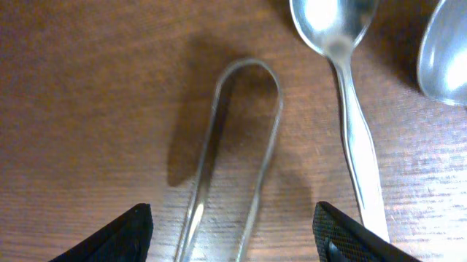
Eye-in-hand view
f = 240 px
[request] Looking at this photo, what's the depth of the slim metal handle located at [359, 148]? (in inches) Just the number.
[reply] 3.7
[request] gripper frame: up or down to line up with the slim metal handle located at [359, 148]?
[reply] up
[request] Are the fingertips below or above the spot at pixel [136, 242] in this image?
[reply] above
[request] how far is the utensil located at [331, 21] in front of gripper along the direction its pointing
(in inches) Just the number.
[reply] 0.9
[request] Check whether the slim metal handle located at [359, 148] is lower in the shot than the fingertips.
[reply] no
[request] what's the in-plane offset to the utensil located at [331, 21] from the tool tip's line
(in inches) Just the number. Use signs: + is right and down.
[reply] +1.4, -2.8
